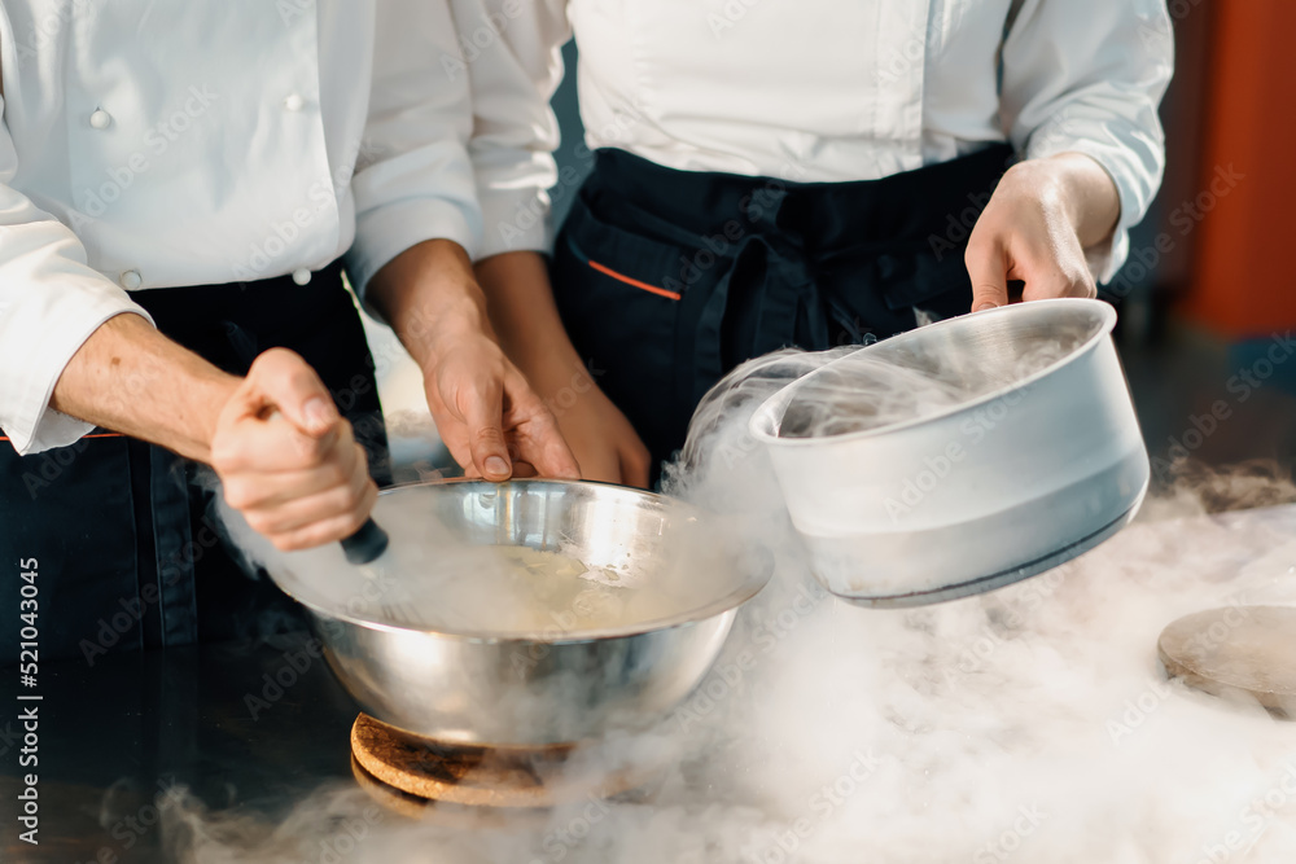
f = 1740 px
Figure out the length of the cork trivet @ (478, 771). In m, please.
0.180 m.
In this picture, how far from the camera is the cork trivet @ (478, 771) (m)?
1.071 m.
